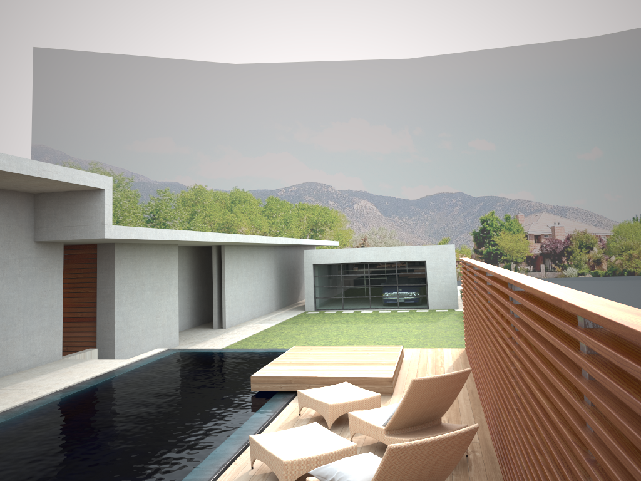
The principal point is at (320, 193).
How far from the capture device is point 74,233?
1037cm

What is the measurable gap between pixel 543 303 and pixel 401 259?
2212 centimetres

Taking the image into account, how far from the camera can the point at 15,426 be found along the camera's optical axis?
6.67 m

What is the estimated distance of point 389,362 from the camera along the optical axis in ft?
27.6

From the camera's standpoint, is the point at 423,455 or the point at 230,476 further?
the point at 230,476

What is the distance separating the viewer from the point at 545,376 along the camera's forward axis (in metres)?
2.68

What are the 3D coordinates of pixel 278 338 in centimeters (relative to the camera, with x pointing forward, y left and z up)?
(1702, 130, -444)

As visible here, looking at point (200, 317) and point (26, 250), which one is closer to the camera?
point (26, 250)

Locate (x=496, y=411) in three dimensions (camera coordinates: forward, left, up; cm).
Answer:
(503, -160, -197)

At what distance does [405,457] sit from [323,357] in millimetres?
5831

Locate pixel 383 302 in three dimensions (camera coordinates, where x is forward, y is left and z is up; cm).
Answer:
(2473, -281, -486)

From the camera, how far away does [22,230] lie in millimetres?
10256

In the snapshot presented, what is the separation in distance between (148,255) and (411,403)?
1110 centimetres

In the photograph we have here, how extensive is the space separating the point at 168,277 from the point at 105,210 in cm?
578

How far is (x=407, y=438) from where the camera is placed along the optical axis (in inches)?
192

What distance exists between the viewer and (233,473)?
496cm

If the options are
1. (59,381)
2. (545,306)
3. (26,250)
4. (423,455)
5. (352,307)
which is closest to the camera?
(545,306)

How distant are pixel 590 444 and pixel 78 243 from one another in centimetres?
1253

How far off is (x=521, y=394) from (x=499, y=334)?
49.8 inches

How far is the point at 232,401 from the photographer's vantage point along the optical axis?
7476 millimetres

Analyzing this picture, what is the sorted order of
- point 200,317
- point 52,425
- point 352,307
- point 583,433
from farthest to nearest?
point 352,307, point 200,317, point 52,425, point 583,433

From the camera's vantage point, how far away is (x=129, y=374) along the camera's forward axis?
943 cm

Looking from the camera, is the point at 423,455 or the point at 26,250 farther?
the point at 26,250
